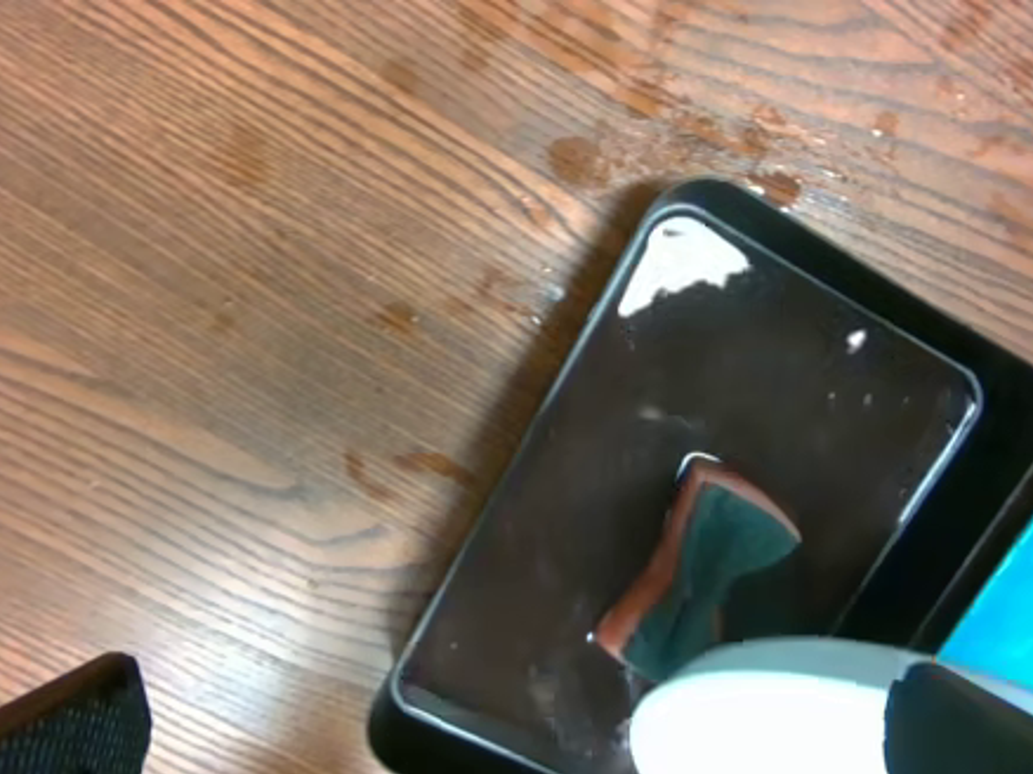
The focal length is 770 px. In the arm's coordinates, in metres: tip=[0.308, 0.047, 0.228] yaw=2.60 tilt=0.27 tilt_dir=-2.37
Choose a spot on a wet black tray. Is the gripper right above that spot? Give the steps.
Wet black tray: at (517, 593)
Spot straight below the gripper: (478, 397)
Offset right in the image ≈ 0.017 m
Offset up in the image ≈ -0.088 m
Image right, in the arm's axes = (cos(yaw), sin(yaw)) = (cos(2.60), sin(2.60)) = (-0.857, 0.516)
Image up, in the arm's axes = (-sin(yaw), cos(yaw)) = (-0.516, -0.857)
Move = offset right * image right + offset up * image up = 0.017 * (-0.857, 0.516) + (-0.088) * (-0.516, -0.857) = (0.031, 0.084) m
Target = tip + move = (0.308, 0.047) + (0.031, 0.084) = (0.339, 0.131) m
Length of the move = sqrt(0.031^2 + 0.084^2) = 0.090 m
Lined up (within 0.02 m)? 0.090 >= 0.02, so no
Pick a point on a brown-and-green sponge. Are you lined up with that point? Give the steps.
Brown-and-green sponge: at (706, 555)
Spot straight below the gripper: (478, 397)
Offset right in the image ≈ 0.097 m
Offset up in the image ≈ -0.066 m
Image right, in the arm's axes = (cos(yaw), sin(yaw)) = (cos(2.60), sin(2.60)) = (-0.857, 0.516)
Image up, in the arm's axes = (-sin(yaw), cos(yaw)) = (-0.516, -0.857)
Move = offset right * image right + offset up * image up = 0.097 * (-0.857, 0.516) + (-0.066) * (-0.516, -0.857) = (-0.049, 0.107) m
Target = tip + move = (0.308, 0.047) + (-0.049, 0.107) = (0.259, 0.154) m
Length of the move = sqrt((-0.049)^2 + 0.107^2) = 0.118 m
Lined up (within 0.02 m)? 0.118 >= 0.02, so no
